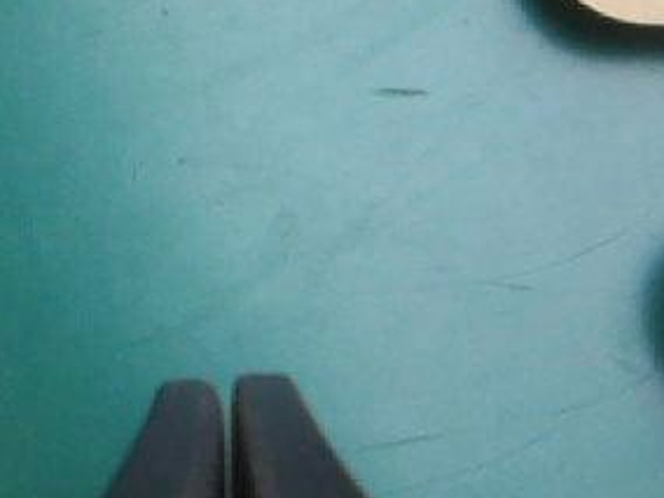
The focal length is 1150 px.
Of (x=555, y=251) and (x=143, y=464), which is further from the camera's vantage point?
(x=555, y=251)

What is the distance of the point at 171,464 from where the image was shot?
97mm

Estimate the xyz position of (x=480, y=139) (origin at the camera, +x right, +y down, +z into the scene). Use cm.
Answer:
(2.7, -2.0, 21.5)

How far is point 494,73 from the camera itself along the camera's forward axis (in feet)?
0.71

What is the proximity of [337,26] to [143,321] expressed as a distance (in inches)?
2.58

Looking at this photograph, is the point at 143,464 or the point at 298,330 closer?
the point at 143,464

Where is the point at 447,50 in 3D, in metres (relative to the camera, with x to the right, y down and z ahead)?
(0.022, -0.037, 0.217)

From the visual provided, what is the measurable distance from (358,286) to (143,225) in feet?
0.13

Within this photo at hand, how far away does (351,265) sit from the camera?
8.23 inches

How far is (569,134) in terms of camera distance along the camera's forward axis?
0.22m

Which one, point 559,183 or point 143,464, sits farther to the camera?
point 559,183

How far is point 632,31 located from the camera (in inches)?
8.68

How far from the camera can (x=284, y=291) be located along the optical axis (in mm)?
207

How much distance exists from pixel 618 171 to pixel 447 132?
0.03m

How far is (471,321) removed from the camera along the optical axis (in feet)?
0.69

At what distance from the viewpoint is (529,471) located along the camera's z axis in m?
0.21

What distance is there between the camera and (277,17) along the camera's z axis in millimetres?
215

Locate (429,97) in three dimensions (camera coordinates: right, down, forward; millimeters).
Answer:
(18, -28, 215)

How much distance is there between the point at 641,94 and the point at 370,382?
0.07m

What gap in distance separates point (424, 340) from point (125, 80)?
0.07m

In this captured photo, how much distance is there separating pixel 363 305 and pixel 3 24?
84 millimetres
